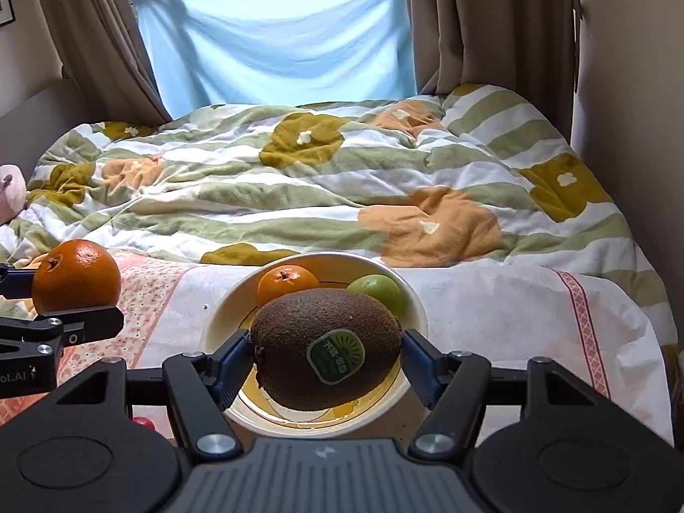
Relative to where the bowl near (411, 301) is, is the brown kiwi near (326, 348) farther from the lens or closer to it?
closer
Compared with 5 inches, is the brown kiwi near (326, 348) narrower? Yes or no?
yes
